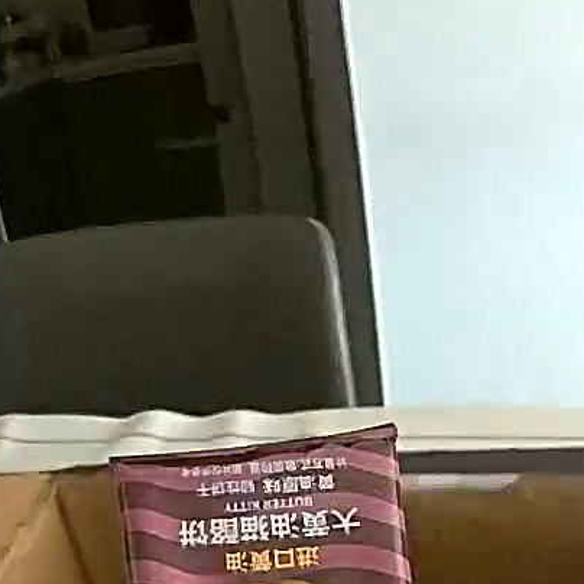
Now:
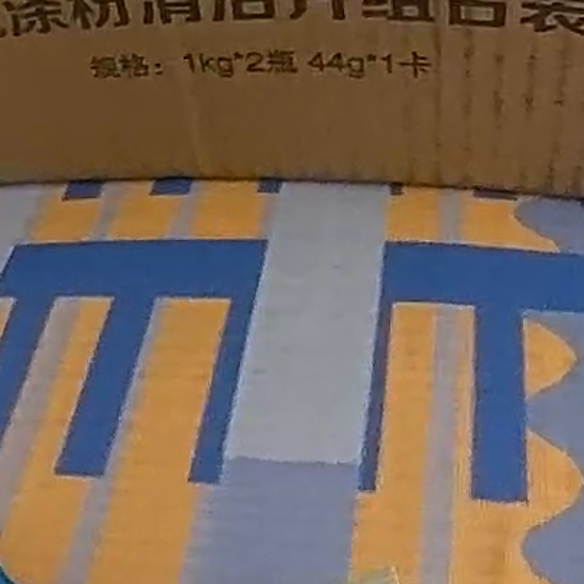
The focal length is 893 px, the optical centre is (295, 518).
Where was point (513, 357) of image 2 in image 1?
out of view
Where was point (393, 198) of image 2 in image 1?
out of view
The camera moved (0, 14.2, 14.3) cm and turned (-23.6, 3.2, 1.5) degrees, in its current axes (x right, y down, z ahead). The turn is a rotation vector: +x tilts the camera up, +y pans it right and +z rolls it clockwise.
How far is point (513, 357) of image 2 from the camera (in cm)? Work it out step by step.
In image 1: out of view, so can't triangulate
Depth by eye ≈ 16.5 cm
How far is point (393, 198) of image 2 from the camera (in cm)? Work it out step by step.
In image 1: out of view, so can't triangulate
Depth by eye ≈ 19.1 cm
